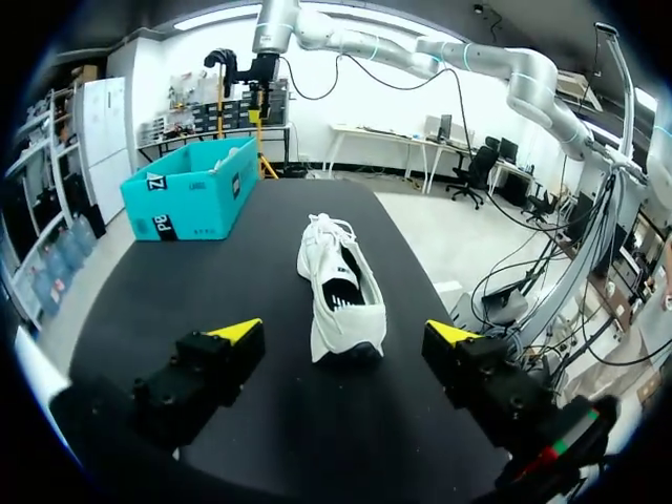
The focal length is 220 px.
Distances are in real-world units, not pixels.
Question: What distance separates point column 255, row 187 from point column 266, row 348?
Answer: roughly 0.56 m

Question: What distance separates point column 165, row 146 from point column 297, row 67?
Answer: roughly 2.36 m

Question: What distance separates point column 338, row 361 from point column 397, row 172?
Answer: roughly 3.60 m

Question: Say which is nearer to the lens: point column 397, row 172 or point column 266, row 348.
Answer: Point column 266, row 348, it seems.

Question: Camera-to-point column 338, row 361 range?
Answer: Point column 338, row 361 sits about 0.25 m away.

